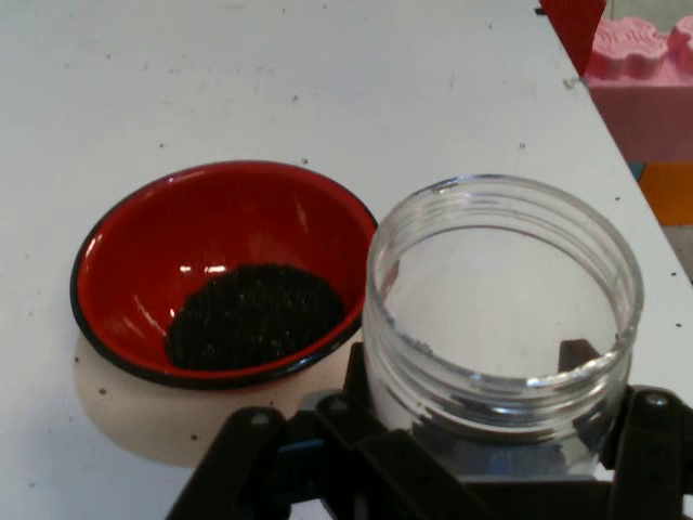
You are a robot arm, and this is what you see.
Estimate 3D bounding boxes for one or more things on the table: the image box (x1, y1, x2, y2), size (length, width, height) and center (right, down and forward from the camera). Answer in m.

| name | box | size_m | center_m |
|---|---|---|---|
| red bowl | [70, 161, 376, 389] | [0.147, 0.140, 0.062] | [-0.060, 0.019, 0.347] |

